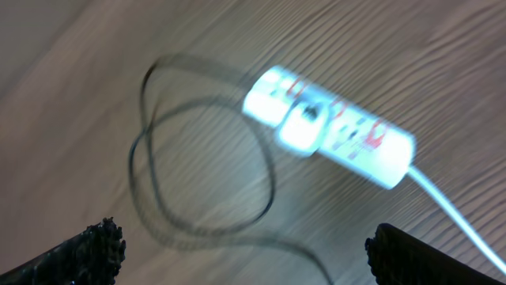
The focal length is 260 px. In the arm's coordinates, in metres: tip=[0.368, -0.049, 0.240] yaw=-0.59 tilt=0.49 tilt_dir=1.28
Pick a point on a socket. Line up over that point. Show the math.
Socket: pixel (340, 130)
Where the gripper would land: (280, 174)
Error right in the image ≈ 0.071 m
Error up in the image ≈ 0.055 m
Image right, in the arm's axes = (cos(yaw), sin(yaw)) = (cos(-0.59), sin(-0.59)) = (0.831, -0.556)
Image up, in the arm's axes = (-sin(yaw), cos(yaw)) = (0.556, 0.831)
Move = error right × image right + error up × image up = 0.071 × (0.831, -0.556) + 0.055 × (0.556, 0.831) = (0.090, 0.006) m
New position = tip + move = (0.368, -0.049) + (0.090, 0.006) = (0.458, -0.043) m
Distance to move = √(0.090² + 0.006²) = 0.090 m
Lined up before the move (within 0.02 m)? 0.090 ≥ 0.02, so no
